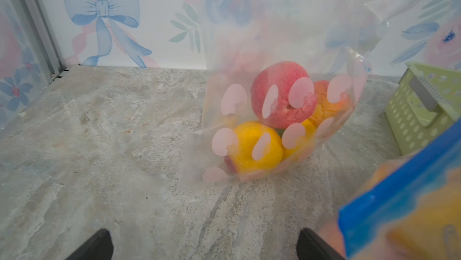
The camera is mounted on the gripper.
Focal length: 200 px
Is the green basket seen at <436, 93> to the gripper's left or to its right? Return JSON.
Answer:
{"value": "right"}
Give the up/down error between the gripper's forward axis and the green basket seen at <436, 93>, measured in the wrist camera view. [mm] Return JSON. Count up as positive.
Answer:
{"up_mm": 12}
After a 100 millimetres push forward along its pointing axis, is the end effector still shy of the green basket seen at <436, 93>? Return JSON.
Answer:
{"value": true}
